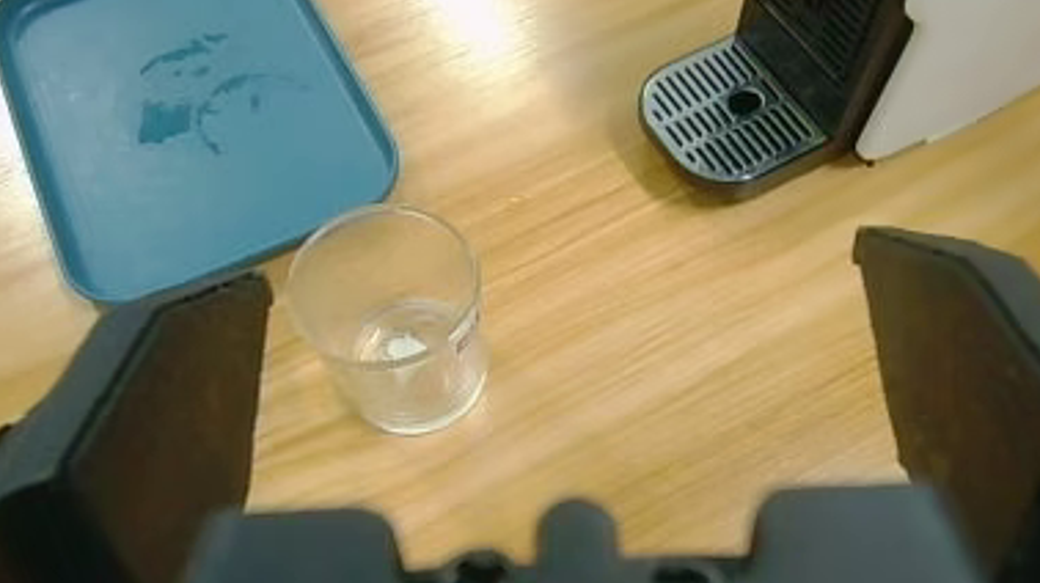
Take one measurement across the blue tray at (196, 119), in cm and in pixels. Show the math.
Physical size ≈ 17.3 cm
Edges: (25, 159), (341, 54)
Size in pixels = √((341 - 25)² + (159 - 54)²) = 333 px
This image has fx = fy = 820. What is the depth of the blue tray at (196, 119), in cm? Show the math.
Distance from the camera = focal length × physical size / size in pixels = 820 × 17.3 / 333 = 42.6 cm
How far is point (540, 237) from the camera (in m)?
0.41
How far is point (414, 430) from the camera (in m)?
0.37
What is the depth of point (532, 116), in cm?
44.9
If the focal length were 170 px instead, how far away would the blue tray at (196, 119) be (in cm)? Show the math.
Distance from the camera = focal length × physical size / size in pixels = 170 × 17.3 / 333 = 8.8 cm
